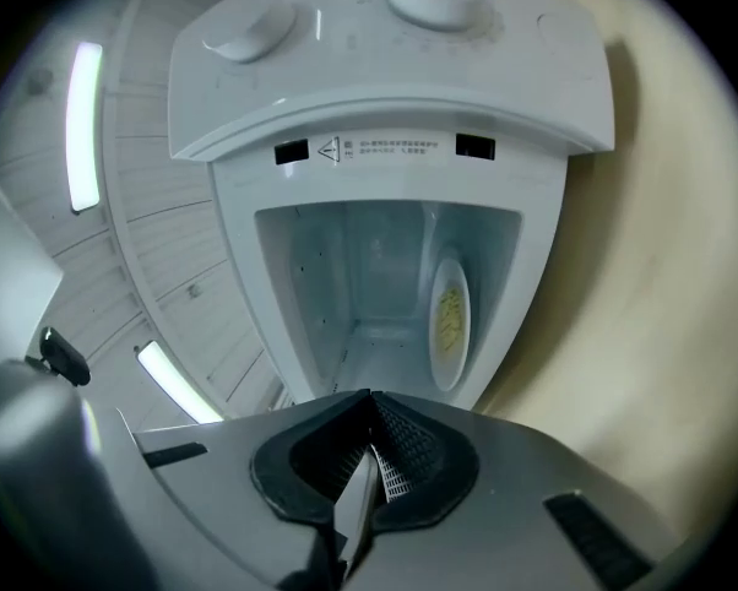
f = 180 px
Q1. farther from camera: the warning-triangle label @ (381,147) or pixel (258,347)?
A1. pixel (258,347)

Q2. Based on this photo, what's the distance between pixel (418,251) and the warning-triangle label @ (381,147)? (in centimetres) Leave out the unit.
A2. 30.6

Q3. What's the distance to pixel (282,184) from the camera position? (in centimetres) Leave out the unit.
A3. 9.6

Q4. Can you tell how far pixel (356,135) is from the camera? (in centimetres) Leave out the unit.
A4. 8.0

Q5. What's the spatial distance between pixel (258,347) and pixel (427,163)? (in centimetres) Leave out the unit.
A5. 323.3

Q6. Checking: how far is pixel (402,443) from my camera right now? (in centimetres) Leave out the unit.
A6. 7.4

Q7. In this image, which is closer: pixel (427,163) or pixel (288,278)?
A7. pixel (427,163)

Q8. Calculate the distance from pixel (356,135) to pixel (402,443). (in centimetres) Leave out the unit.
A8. 15.8

